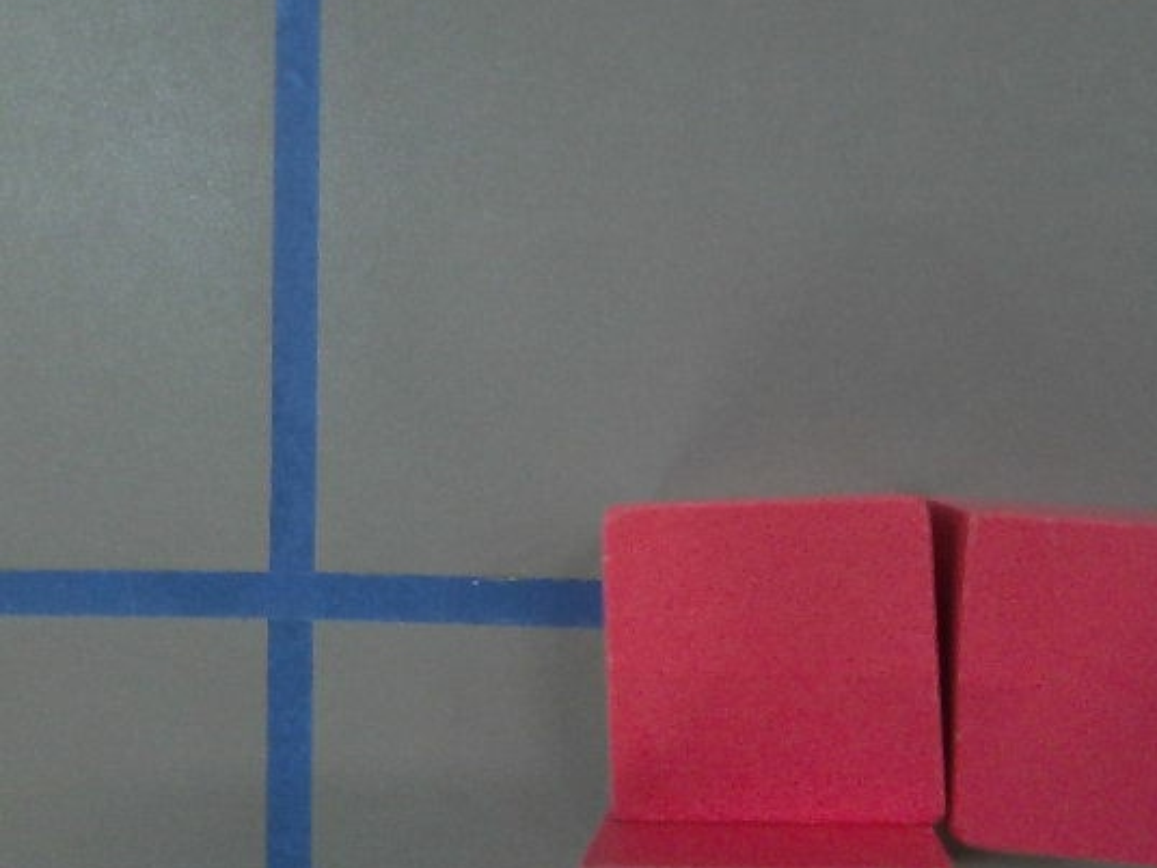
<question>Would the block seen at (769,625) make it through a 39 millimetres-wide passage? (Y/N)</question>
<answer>N</answer>
